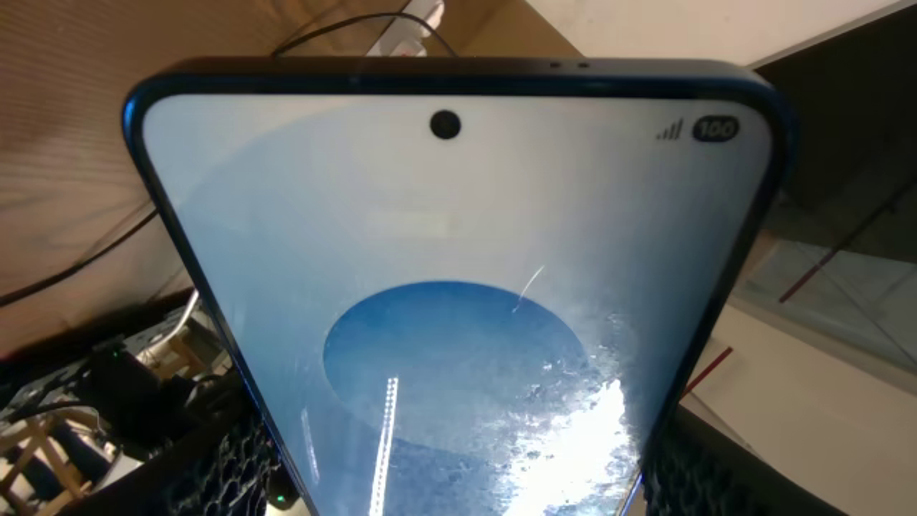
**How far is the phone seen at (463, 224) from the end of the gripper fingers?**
Around 5.3 centimetres.

